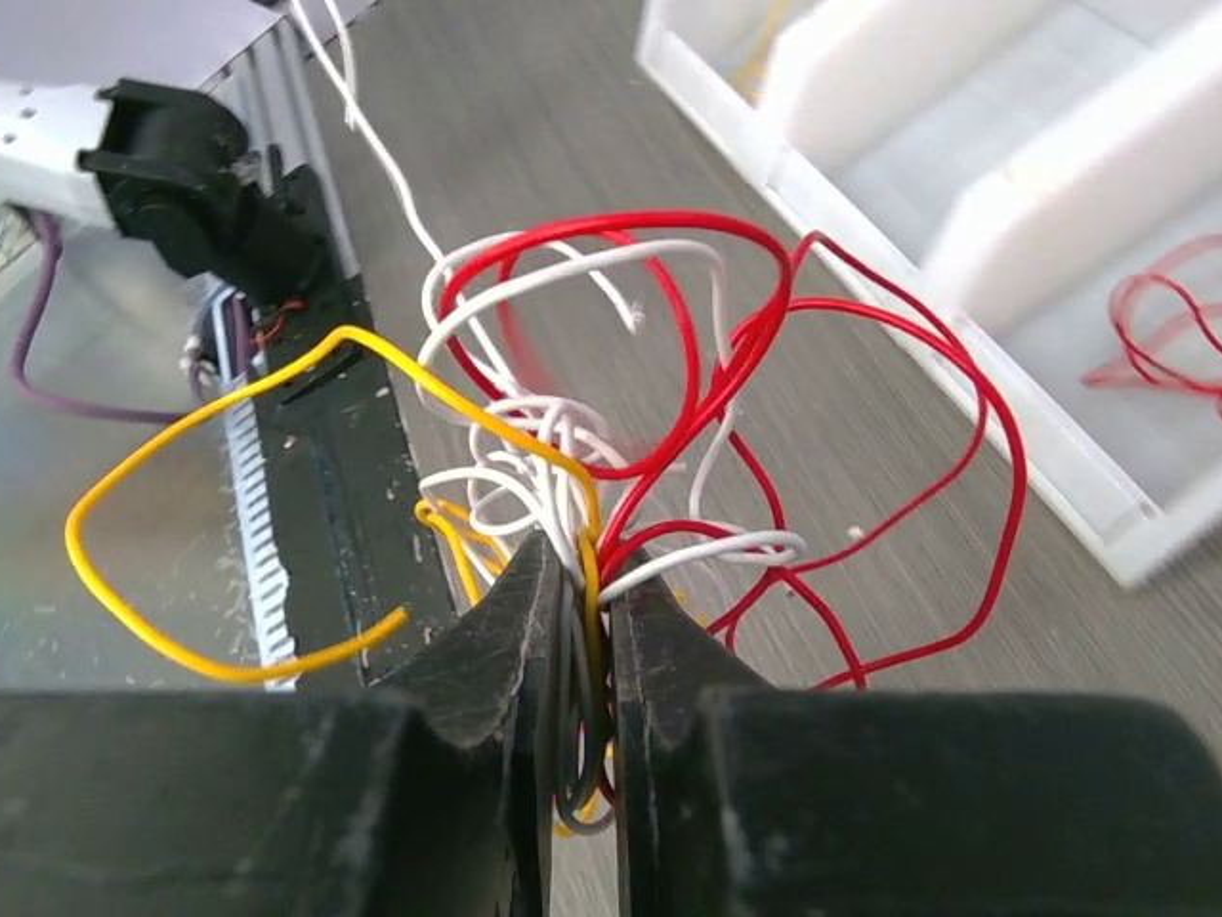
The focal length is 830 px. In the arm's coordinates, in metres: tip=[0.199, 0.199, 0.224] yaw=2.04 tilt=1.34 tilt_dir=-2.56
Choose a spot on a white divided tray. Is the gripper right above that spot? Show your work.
White divided tray: at (871, 104)
Spot straight below the gripper: (824, 710)
Error right in the image ≈ 0.058 m
Error up in the image ≈ 0.263 m
Image right, in the arm's axes = (cos(yaw), sin(yaw)) = (cos(2.04), sin(2.04)) = (-0.452, 0.892)
Image up, in the arm's axes = (-sin(yaw), cos(yaw)) = (-0.892, -0.452)
Move = error right × image right + error up × image up = 0.058 × (-0.452, 0.892) + 0.263 × (-0.892, -0.452) = (-0.261, -0.067) m
New position = tip + move = (0.199, 0.199) + (-0.261, -0.067) = (-0.062, 0.132) m
Length of the move = √((-0.261)² + (-0.067)²) = 0.269 m
Lined up (within 0.02 m)? 0.269 ≥ 0.02, so no
